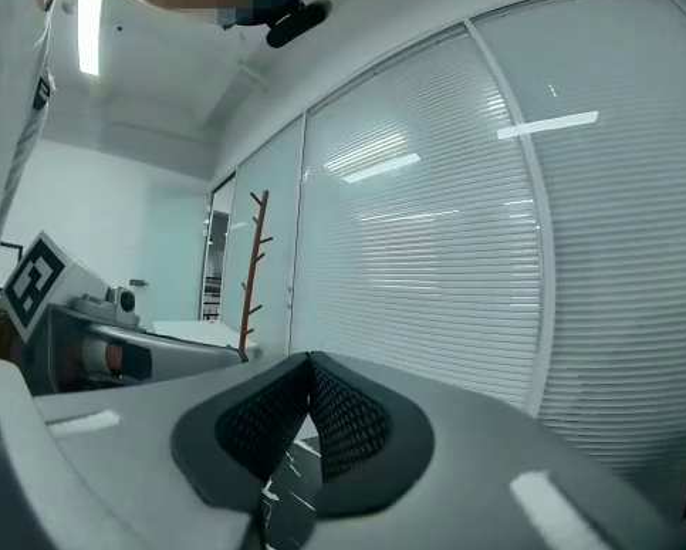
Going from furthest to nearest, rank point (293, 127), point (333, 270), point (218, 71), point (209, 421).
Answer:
point (218, 71) → point (293, 127) → point (333, 270) → point (209, 421)

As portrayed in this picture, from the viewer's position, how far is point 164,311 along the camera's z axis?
7.645ft

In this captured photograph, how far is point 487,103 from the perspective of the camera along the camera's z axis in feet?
1.77

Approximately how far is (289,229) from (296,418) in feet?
3.90

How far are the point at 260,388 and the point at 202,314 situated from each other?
3.31m

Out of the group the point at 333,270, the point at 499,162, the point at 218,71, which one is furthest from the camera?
the point at 218,71

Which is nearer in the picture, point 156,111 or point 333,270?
point 333,270

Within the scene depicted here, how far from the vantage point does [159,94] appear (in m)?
1.70

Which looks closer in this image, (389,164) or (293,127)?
(389,164)

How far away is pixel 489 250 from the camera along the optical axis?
0.58 metres

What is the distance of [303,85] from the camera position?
1.26m

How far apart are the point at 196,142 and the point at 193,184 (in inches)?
27.45

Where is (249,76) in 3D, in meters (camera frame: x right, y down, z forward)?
(-1.079, -2.384, 1.789)

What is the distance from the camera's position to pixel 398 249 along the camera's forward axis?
30.34 inches

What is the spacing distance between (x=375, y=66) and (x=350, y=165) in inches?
24.13

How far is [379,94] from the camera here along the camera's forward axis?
82.1 cm

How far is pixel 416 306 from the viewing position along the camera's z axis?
72.0 cm

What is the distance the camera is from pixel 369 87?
859mm

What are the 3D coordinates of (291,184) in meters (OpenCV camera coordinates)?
(-0.310, -0.561, 1.221)

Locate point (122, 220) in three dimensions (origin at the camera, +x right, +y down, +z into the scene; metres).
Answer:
(-2.805, -0.627, 1.868)

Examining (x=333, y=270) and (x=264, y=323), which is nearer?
(x=333, y=270)

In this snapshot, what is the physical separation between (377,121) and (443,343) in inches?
37.06

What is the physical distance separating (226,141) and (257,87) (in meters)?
0.82
